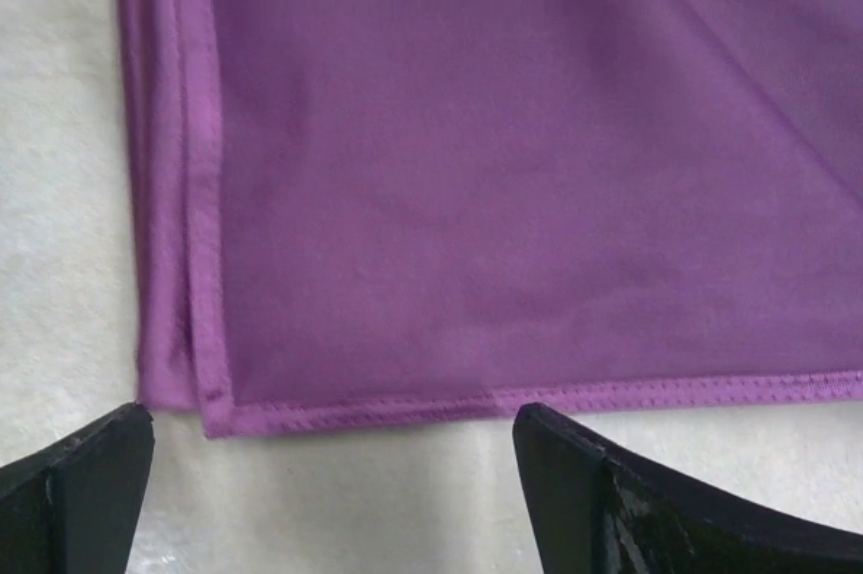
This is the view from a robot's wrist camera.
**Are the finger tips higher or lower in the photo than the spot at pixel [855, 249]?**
Lower

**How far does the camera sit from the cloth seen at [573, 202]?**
6.7 inches

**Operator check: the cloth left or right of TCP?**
Right

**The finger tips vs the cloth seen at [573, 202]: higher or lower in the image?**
Lower

